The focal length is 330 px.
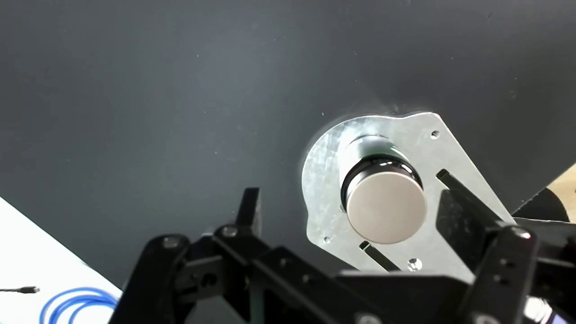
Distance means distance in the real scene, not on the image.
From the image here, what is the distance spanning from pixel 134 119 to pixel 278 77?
17.8 centimetres

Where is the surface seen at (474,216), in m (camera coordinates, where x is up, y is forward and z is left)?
(-0.021, 0.130, -0.073)

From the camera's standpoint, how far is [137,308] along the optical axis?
81 millimetres

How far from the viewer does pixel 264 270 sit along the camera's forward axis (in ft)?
0.291

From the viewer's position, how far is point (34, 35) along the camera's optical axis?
1.238 ft

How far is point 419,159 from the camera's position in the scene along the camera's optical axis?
1.088 feet

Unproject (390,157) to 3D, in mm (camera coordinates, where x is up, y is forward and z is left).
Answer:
(5, 253, -77)

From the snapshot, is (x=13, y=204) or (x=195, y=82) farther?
(x=13, y=204)

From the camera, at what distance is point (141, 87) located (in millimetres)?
376

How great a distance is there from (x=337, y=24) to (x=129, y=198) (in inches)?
12.69

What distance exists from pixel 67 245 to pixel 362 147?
16.60 inches

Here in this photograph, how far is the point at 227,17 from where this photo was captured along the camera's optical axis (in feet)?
1.127

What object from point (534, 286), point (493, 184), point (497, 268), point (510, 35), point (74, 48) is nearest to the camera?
point (497, 268)

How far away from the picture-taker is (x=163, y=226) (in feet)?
1.386

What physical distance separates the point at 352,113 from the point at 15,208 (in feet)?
1.529

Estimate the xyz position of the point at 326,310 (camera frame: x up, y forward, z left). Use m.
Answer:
(-0.032, 0.073, -0.008)

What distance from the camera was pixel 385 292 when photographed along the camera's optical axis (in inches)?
3.53

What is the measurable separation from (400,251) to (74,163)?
40.9cm

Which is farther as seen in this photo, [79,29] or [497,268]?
[79,29]

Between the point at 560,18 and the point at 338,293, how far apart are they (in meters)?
0.365

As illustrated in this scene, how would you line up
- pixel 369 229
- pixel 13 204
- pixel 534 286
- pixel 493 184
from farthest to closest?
pixel 13 204, pixel 493 184, pixel 369 229, pixel 534 286

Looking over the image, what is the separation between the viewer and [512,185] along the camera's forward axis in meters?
0.347

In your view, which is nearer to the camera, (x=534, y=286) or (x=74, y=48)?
(x=534, y=286)
